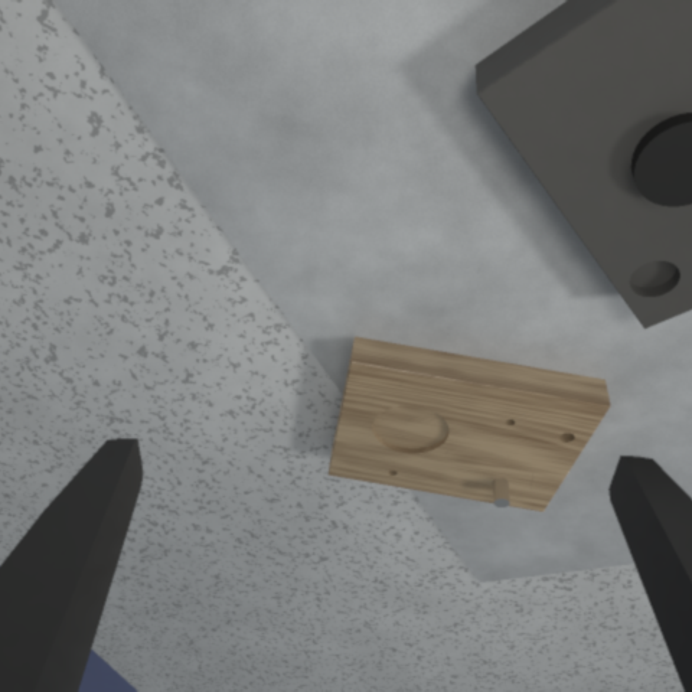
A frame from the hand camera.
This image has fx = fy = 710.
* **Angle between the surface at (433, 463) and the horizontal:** 0 deg
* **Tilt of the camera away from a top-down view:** 45 deg
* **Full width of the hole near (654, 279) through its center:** 0.02 meters
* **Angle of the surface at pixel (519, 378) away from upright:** 0 deg
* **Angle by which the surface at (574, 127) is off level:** 0 deg
